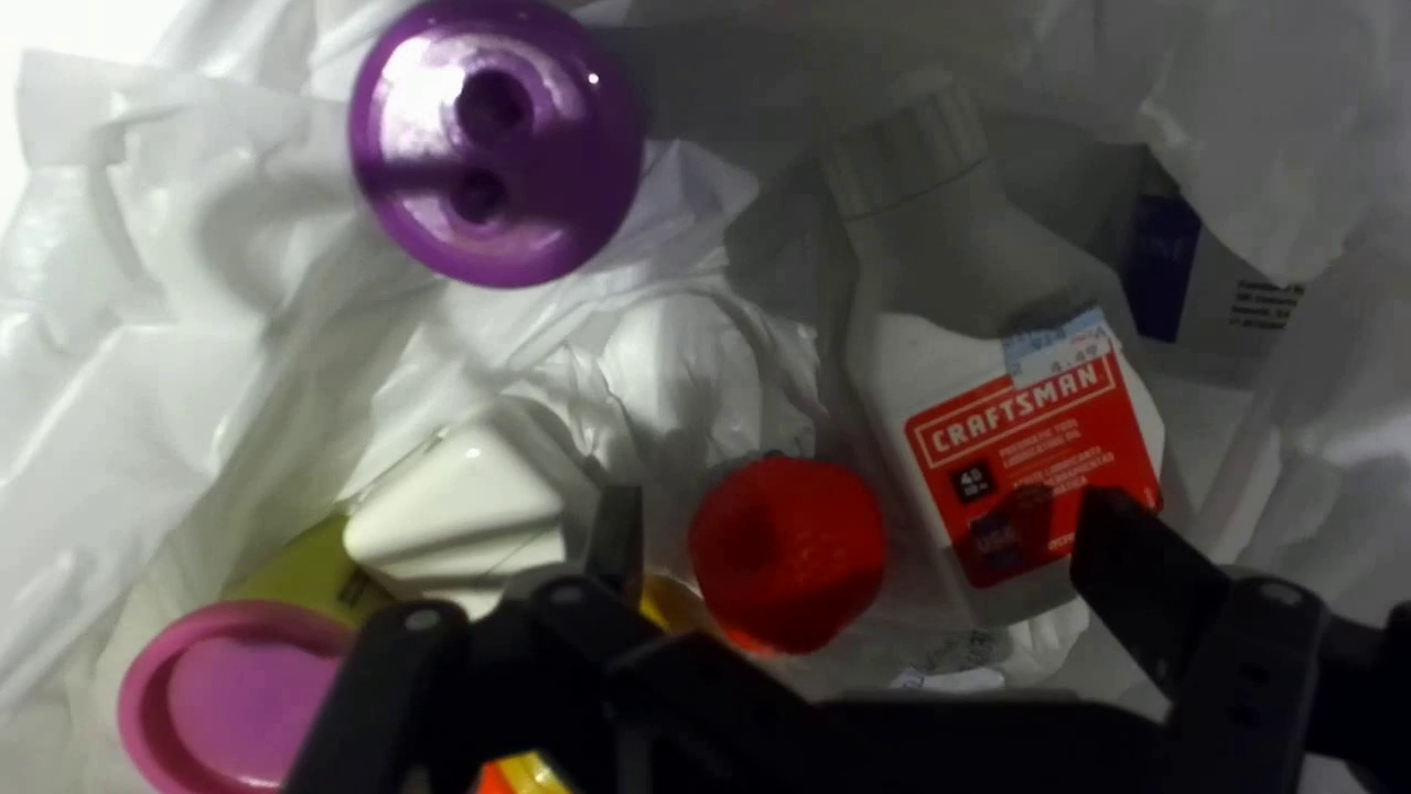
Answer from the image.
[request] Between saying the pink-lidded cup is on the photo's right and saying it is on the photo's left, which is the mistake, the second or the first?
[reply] the first
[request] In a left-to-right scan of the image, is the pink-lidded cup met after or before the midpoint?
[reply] before
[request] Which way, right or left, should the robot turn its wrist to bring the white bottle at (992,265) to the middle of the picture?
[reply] right
